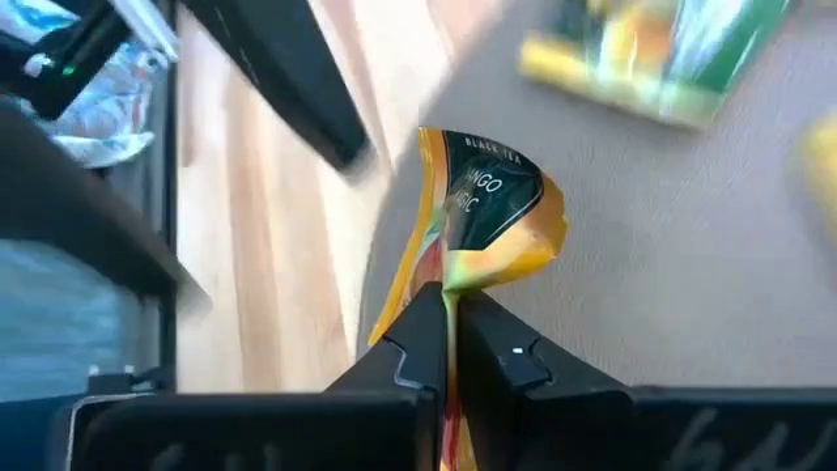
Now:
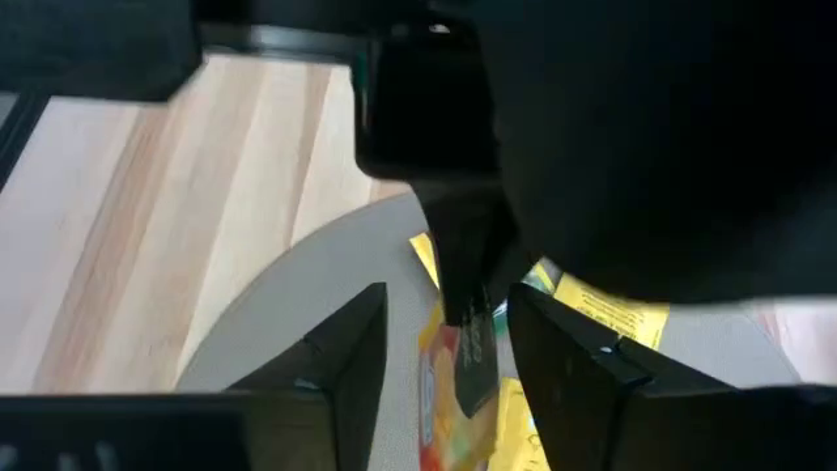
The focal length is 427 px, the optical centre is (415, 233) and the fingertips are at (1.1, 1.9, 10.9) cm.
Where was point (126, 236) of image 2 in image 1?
[259, 262]
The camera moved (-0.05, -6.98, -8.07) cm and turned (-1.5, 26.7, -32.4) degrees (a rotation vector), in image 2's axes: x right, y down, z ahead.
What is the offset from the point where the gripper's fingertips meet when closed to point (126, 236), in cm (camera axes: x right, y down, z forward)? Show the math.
Same point in image 1: (259, 262)
Lens distortion: small
With the camera's turn undone = (259, 262) rotated by (1.5, -26.7, 32.4) degrees = (-9, 70)
Disparity in y = 70 - 236 = -166 px
Pixels from centre = 70 - 233 = -163 px
Depth = (focal length * move down - pixels from centre * move ahead) / disparity = (427 * (-6.98) - (-163) * (-8.07)) / (-166) = (-2980.46 - 1315.41) / (-166) = -4295.87 / (-166) = 25.9 cm
Right of the camera ≈ -17.7 cm
Down from the camera ≈ 0.2 cm
From the fingertips = (right, down, depth) - fingertips = (-17.7, 0.2, 25.9) - (1.1, 1.9, 10.9) = (-18.8, -1.7, 15.0) cm
Between the fingers? no
